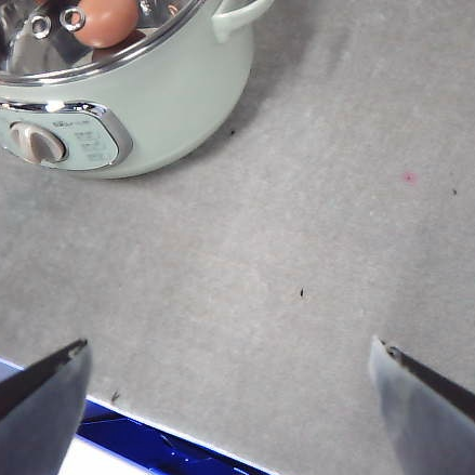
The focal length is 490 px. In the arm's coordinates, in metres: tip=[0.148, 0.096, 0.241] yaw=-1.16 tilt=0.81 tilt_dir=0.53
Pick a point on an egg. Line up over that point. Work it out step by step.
Egg: at (101, 18)
Going straight down, the gripper lands at: (276, 431)
Offset right in the picture: about -0.126 m
Offset up in the picture: about 0.295 m
Picture right, in the arm's axes = (cos(yaw), sin(yaw)) = (cos(-1.16), sin(-1.16)) = (0.399, -0.917)
Picture up, in the arm's axes = (-sin(yaw), cos(yaw)) = (0.917, 0.399)
Move = offset right * picture right + offset up * picture up = -0.126 * (0.399, -0.917) + 0.295 * (0.917, 0.399) = (0.220, 0.233) m
Goal = tip + move = (0.148, 0.096) + (0.220, 0.233) = (0.368, 0.329) m
Distance to move = sqrt(0.220^2 + 0.233^2) = 0.320 m
Already lined up (within 0.02 m)? 0.320 >= 0.02, so no
